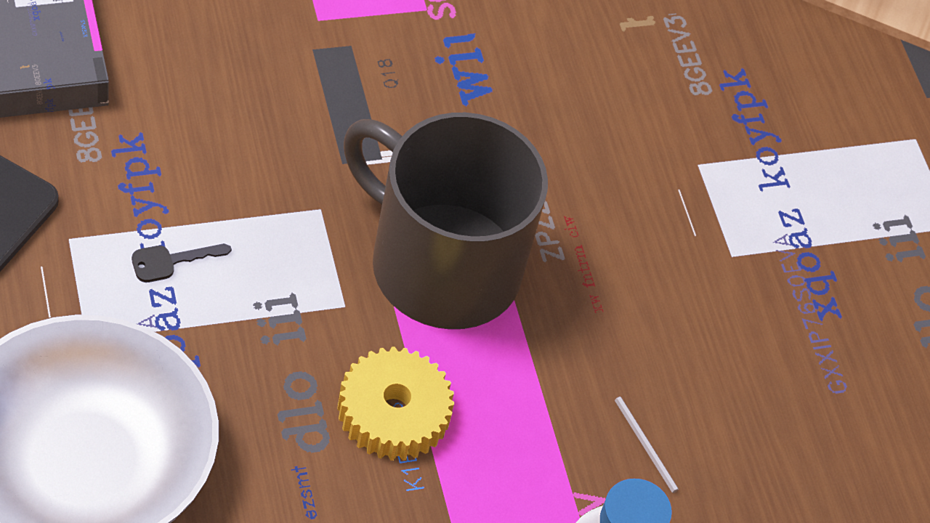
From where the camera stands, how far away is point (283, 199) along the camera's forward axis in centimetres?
119.3

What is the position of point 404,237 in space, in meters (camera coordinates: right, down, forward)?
(-0.031, -0.013, 1.113)

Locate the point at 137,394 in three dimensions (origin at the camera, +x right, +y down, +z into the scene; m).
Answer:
(-0.167, 0.068, 1.102)

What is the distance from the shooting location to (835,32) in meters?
1.322

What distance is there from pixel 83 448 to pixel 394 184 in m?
0.206

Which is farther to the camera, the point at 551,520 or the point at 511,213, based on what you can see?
the point at 511,213

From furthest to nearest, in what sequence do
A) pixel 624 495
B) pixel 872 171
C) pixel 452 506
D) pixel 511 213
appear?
pixel 872 171
pixel 511 213
pixel 452 506
pixel 624 495

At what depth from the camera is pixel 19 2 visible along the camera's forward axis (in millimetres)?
1218

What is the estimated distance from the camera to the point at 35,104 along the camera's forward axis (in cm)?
119.6

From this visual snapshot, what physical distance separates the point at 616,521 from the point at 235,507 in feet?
0.742

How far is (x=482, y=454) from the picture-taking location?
3.672ft

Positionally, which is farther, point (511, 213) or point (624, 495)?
point (511, 213)

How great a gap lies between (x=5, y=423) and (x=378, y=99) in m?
0.298

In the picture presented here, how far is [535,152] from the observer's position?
113.0 cm

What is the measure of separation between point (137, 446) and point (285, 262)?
0.460ft

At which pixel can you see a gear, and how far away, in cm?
(387, 420), 110.5 cm

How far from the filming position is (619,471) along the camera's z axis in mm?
1125

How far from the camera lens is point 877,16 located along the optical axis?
1324 millimetres
